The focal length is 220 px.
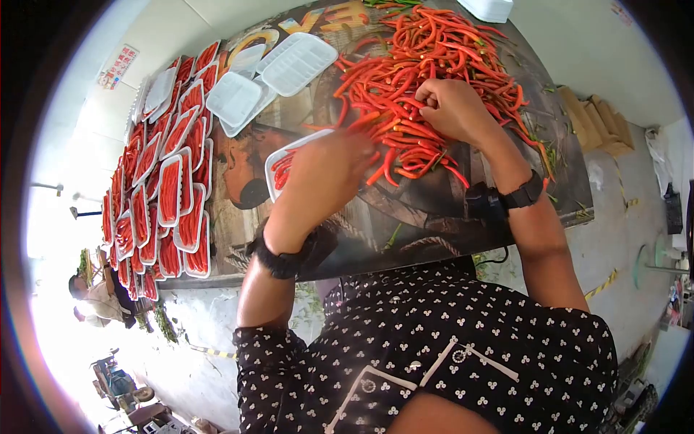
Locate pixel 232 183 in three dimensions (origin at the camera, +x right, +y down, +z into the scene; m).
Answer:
(-0.250, -0.086, 0.352)

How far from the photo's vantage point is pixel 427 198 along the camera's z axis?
1.042ft

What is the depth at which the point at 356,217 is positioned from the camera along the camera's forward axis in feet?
1.082

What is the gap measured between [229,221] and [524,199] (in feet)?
1.533

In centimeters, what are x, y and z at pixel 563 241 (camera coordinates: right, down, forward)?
(26.0, 1.5, 20.8)

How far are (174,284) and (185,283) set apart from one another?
0.062 metres

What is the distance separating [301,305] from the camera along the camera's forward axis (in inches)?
42.07

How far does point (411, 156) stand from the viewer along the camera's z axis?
1.014ft

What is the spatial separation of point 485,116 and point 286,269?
0.279m

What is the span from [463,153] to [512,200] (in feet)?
0.387

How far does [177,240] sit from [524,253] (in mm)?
618

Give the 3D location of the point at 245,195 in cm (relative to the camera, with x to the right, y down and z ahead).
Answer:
(-21.5, -6.2, 35.0)

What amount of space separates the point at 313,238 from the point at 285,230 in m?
0.056

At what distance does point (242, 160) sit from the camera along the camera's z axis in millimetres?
349

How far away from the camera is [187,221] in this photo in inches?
13.09

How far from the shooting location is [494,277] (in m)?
0.985

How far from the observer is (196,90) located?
0.334m

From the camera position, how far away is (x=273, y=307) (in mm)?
237
